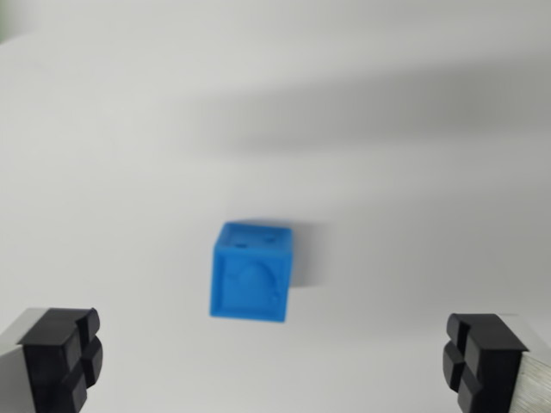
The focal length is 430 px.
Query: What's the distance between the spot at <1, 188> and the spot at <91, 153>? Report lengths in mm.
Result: 76 millimetres
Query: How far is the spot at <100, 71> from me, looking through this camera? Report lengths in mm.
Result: 307 millimetres
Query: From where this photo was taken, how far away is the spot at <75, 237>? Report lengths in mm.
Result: 342 millimetres
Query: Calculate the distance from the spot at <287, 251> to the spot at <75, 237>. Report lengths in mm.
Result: 172 millimetres
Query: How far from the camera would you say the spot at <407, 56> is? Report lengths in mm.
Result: 303 millimetres
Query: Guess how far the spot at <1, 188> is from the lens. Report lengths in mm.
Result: 332 millimetres
